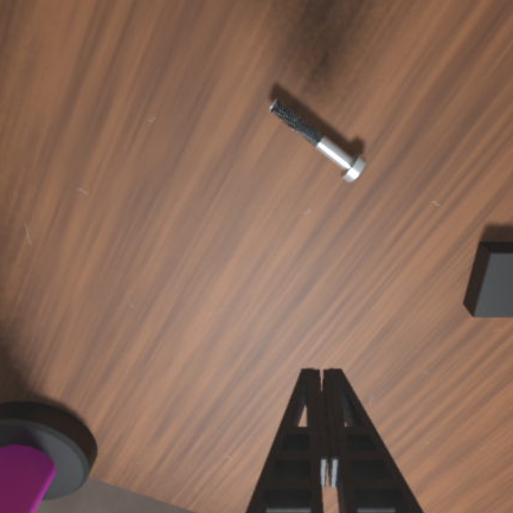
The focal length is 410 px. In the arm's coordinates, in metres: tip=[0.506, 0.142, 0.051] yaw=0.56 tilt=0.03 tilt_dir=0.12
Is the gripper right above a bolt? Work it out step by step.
Bolt: pixel (321, 142)
Spot straight below the gripper: (305, 248)
Error right in the image ≈ 0.007 m
Error up in the image ≈ 0.064 m
Image right, in the arm's axes = (cos(yaw), sin(yaw)) = (cos(0.56), sin(0.56)) = (0.847, 0.531)
Image up, in the arm's axes = (-sin(yaw), cos(yaw)) = (-0.531, 0.847)
Move = error right × image right + error up × image up = 0.007 × (0.847, 0.531) + 0.064 × (-0.531, 0.847) = (-0.028, 0.058) m
New position = tip + move = (0.506, 0.142) + (-0.028, 0.058) = (0.478, 0.200) m
Length of the move = √((-0.028)² + 0.058²) = 0.064 m
Lined up (within 0.02 m)? 0.064 ≥ 0.02, so no
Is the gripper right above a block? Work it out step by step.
Block: pixel (502, 279)
Spot straight below the gripper: (305, 248)
Error right in the image ≈ 0.117 m
Error up in the image ≈ -0.012 m
Image right, in the arm's axes = (cos(yaw), sin(yaw)) = (cos(0.56), sin(0.56)) = (0.847, 0.531)
Image up, in the arm's axes = (-sin(yaw), cos(yaw)) = (-0.531, 0.847)
Move = error right × image right + error up × image up = 0.117 × (0.847, 0.531) + (-0.012) × (-0.531, 0.847) = (0.105, 0.052) m
New position = tip + move = (0.506, 0.142) + (0.105, 0.052) = (0.611, 0.194) m
Length of the move = √(0.105² + 0.052²) = 0.117 m
Lined up (within 0.02 m)? 0.117 ≥ 0.02, so no
